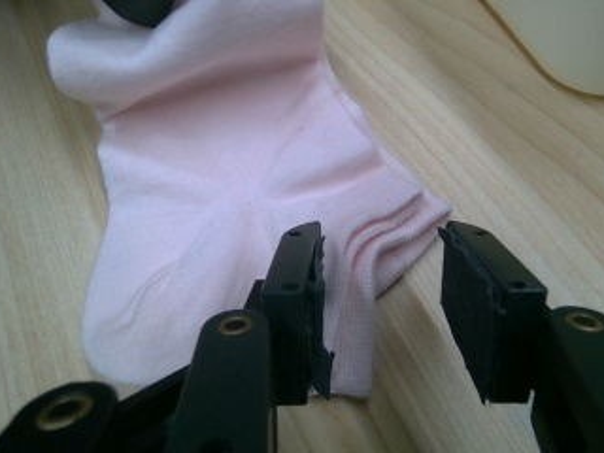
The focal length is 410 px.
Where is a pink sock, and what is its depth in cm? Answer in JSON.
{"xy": [242, 153], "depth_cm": 12.3}
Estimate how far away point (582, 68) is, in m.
0.143
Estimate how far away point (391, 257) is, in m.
0.108
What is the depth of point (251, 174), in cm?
11.9
